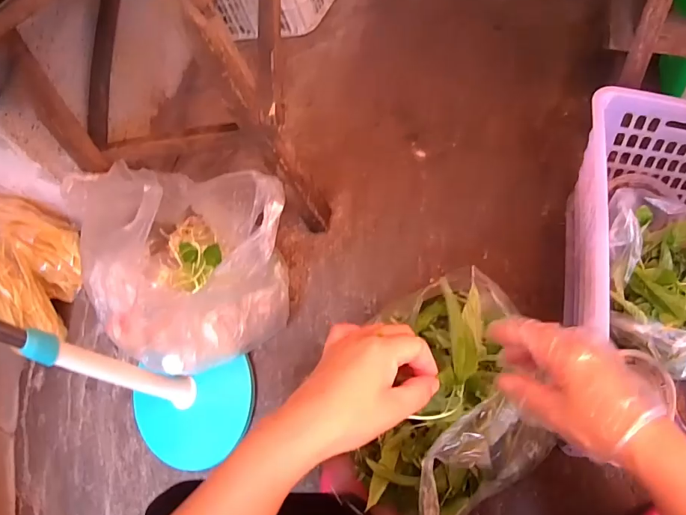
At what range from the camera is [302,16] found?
1072 millimetres

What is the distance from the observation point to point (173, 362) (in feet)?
2.124

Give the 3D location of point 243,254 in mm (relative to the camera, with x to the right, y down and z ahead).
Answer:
(-125, -6, 571)

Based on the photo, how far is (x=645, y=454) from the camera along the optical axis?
0.228 metres

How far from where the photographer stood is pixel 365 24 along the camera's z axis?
106.4cm

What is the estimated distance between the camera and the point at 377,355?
29.8 centimetres

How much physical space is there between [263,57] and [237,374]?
50.5 centimetres

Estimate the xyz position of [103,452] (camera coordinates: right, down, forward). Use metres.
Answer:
(-0.524, 0.373, 0.805)

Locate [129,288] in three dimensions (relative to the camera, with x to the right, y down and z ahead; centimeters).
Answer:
(-36.7, 4.2, 72.0)

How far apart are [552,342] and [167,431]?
2.398 feet

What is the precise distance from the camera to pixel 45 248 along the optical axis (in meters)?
0.815

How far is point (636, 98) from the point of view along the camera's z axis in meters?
0.516

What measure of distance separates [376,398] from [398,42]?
92.9 cm

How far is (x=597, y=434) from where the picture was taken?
249 mm

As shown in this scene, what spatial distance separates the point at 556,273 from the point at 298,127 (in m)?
0.605

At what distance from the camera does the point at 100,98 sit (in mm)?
815
